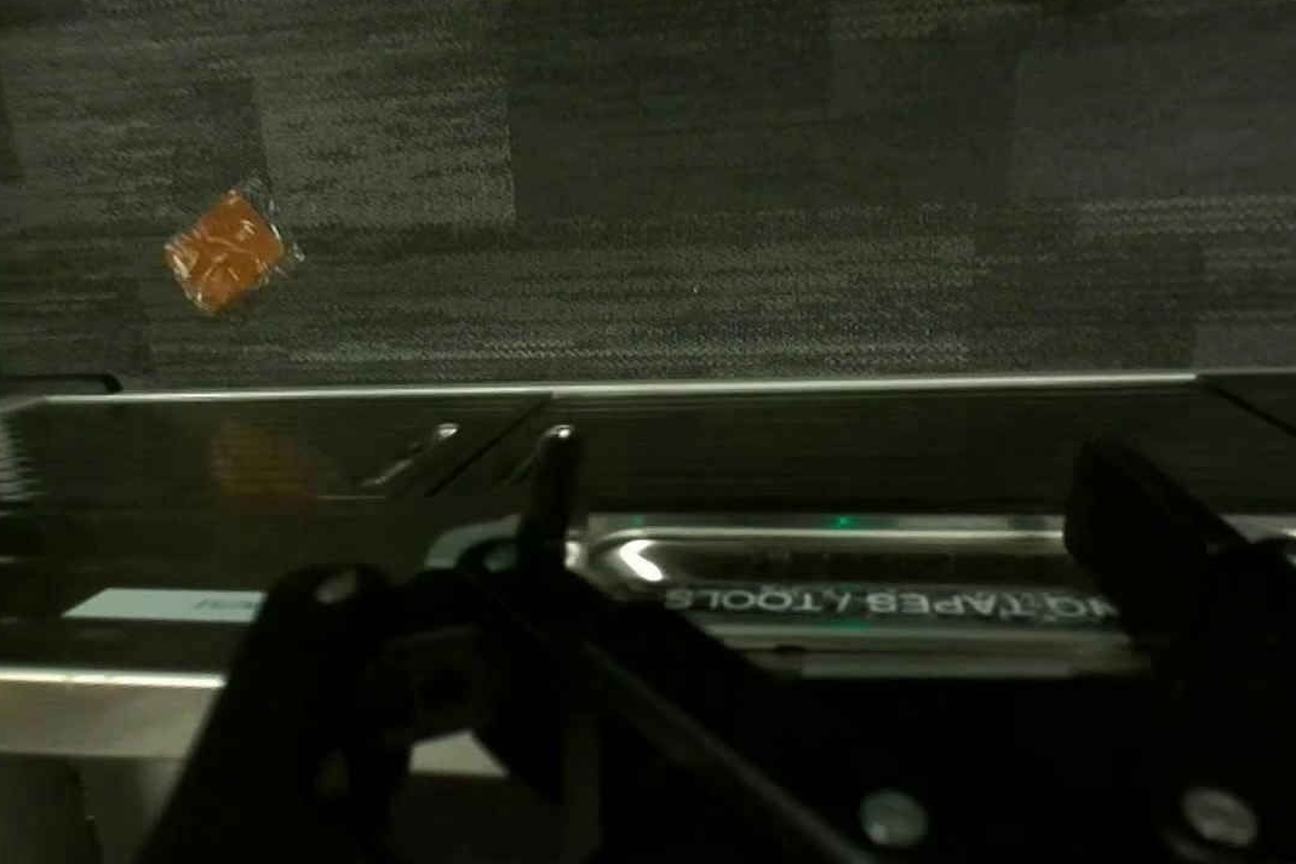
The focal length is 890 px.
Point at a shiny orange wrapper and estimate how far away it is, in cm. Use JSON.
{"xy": [225, 253], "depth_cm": 115.2}
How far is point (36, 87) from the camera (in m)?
1.125
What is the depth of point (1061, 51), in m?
0.972
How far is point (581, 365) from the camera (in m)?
1.139
